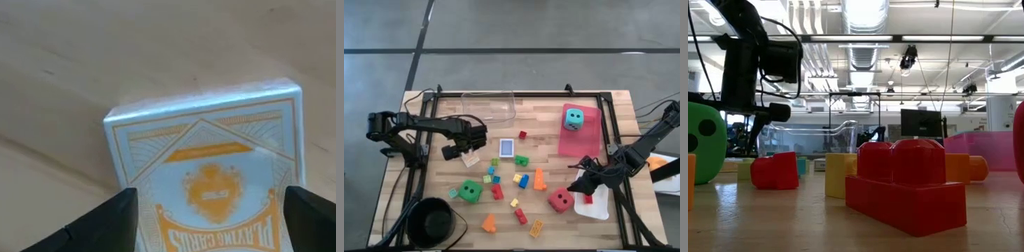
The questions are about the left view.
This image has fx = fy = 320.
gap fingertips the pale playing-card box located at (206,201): 0.7 centimeters
